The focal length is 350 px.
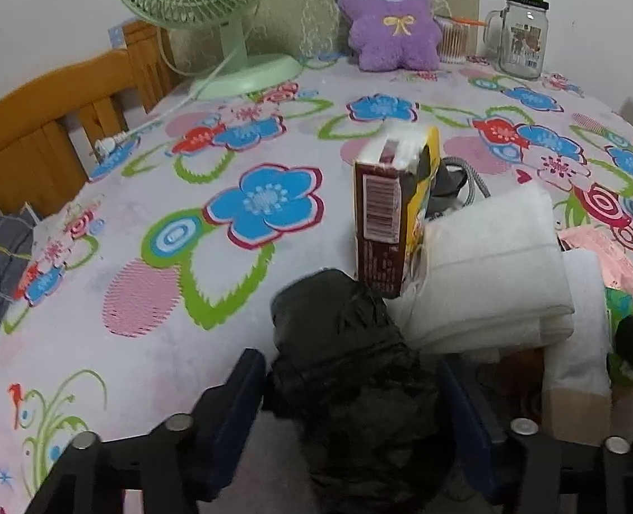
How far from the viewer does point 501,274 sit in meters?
0.113

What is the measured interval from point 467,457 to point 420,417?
0.020m

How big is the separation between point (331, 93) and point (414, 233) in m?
0.305

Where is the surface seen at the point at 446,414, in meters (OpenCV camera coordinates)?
(0.039, 0.048, 0.091)

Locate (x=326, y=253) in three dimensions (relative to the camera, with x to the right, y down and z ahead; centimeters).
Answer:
(0.5, -0.2, 19.4)

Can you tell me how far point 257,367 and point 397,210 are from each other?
76mm

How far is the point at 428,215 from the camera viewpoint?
17.8 cm

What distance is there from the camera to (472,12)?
1.535ft

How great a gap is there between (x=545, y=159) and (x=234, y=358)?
28.9 cm

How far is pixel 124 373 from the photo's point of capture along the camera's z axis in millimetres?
152

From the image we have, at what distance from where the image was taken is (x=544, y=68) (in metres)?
0.507

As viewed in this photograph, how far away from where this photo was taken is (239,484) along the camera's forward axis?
11.2 centimetres

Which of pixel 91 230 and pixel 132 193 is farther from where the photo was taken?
pixel 132 193

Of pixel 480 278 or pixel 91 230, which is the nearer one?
pixel 480 278

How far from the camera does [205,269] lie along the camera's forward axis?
0.197 meters

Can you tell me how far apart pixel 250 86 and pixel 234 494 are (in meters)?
0.447

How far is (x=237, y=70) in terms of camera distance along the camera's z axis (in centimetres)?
43.9

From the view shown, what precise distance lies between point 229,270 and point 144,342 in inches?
2.50

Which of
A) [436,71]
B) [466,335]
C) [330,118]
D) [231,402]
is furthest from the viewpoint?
[436,71]

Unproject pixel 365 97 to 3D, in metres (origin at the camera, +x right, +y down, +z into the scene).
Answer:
(0.053, -0.182, 0.361)

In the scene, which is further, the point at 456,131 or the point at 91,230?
the point at 456,131

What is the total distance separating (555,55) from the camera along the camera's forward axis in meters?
0.495

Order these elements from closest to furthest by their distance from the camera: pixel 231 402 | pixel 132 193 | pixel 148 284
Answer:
pixel 231 402
pixel 148 284
pixel 132 193
